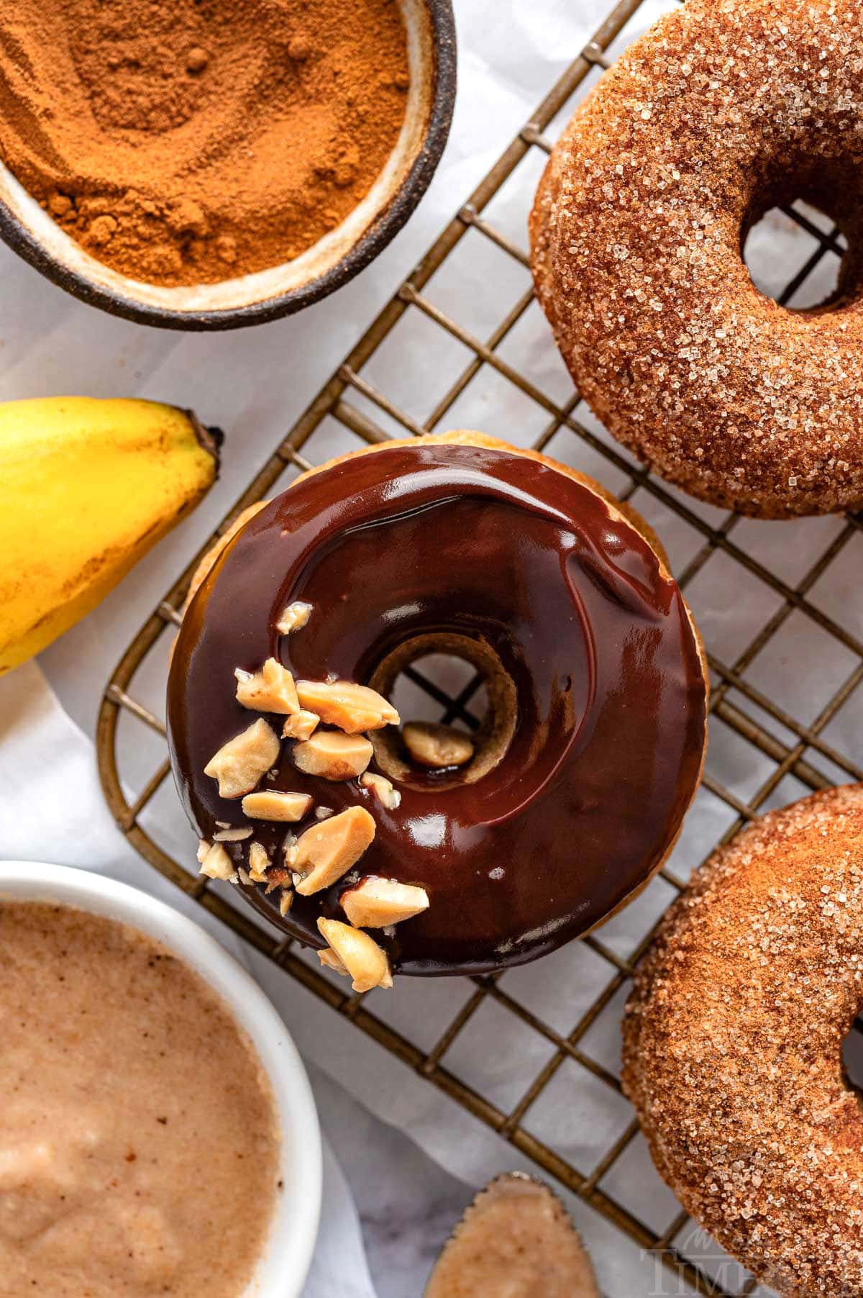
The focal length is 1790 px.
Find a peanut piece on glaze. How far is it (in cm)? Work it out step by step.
Pixel: (346, 705)
Edges: (298, 691), (398, 719)
Span in the image = sqrt((398 - 298)^2 + (719 - 691)^2) = 104 px
True span: about 1.6 cm
Depth = focal length * true span / span in the image = 1790 * 1.6 / 104 = 27.5 cm
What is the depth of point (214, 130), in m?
0.308
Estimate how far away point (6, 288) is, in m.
0.329
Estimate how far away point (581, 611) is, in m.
0.274
